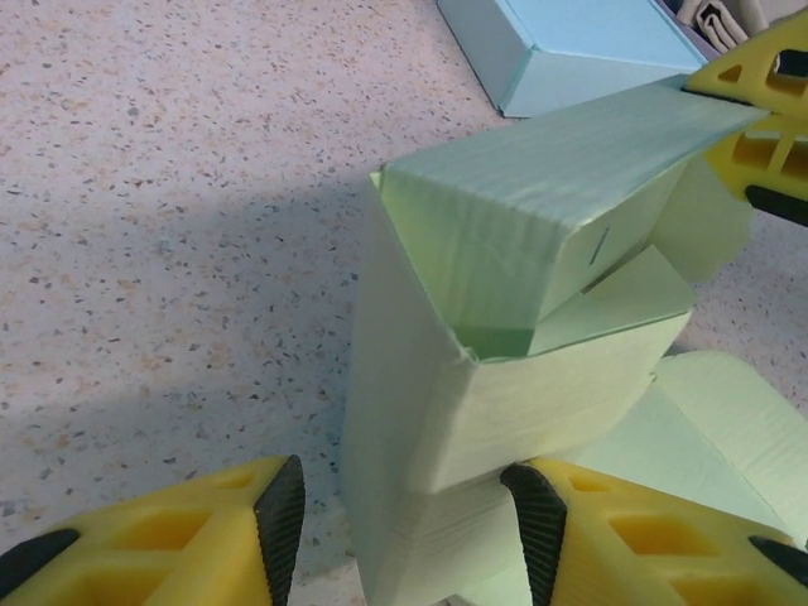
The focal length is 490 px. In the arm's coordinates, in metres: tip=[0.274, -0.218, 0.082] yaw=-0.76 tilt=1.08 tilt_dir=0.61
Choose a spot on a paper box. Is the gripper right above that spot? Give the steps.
Paper box: pixel (537, 246)
Where the gripper would land: (410, 482)
Error right in the image: about 0.004 m
Error up in the image: about 0.025 m
Image right, in the arm's axes = (cos(yaw), sin(yaw)) = (cos(-0.76), sin(-0.76)) = (0.725, -0.689)
Image up, in the arm's axes = (-sin(yaw), cos(yaw)) = (0.689, 0.725)
Move = error right * image right + error up * image up = 0.004 * (0.725, -0.689) + 0.025 * (0.689, 0.725) = (0.020, 0.015) m
Target = tip + move = (0.274, -0.218) + (0.020, 0.015) = (0.294, -0.203) m
Distance to move = sqrt(0.020^2 + 0.015^2) = 0.025 m
Lined up (within 0.02 m)? 0.025 >= 0.02, so no
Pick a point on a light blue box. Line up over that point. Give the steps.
Light blue box: pixel (543, 56)
Where the gripper would land: (410, 482)
Error right in the image: about 0.086 m
Error up in the image: about 0.232 m
Image right, in the arm's axes = (cos(yaw), sin(yaw)) = (cos(-0.76), sin(-0.76)) = (0.725, -0.689)
Image up, in the arm's axes = (-sin(yaw), cos(yaw)) = (0.689, 0.725)
Move = error right * image right + error up * image up = 0.086 * (0.725, -0.689) + 0.232 * (0.689, 0.725) = (0.222, 0.109) m
Target = tip + move = (0.274, -0.218) + (0.222, 0.109) = (0.496, -0.109) m
Distance to move = sqrt(0.222^2 + 0.109^2) = 0.247 m
Lined up before the move (within 0.02 m)? 0.247 >= 0.02, so no
